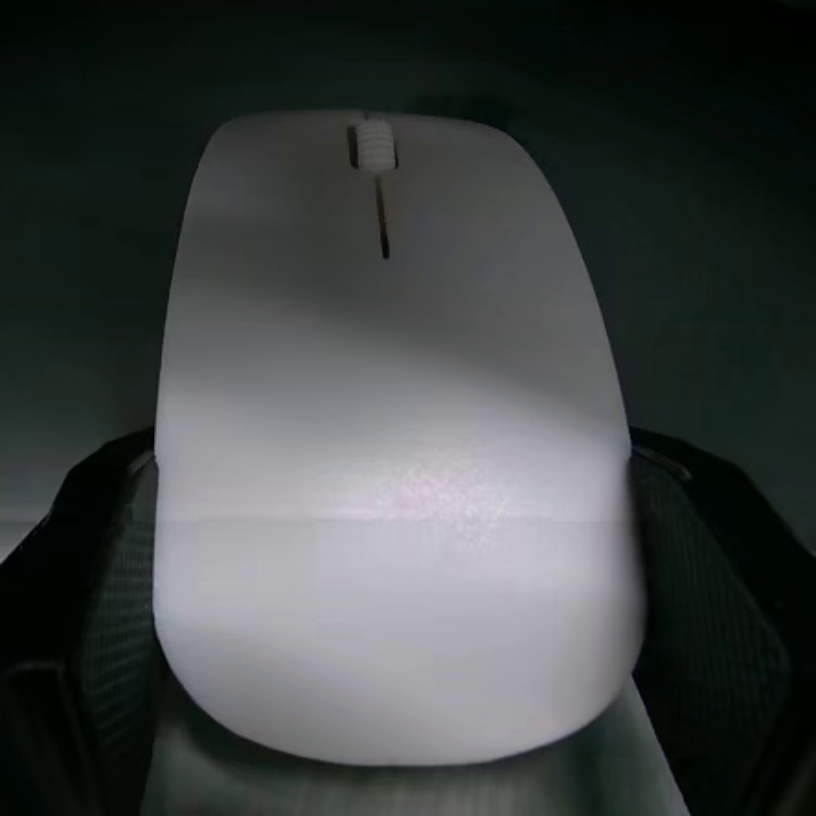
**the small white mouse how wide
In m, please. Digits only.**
0.053

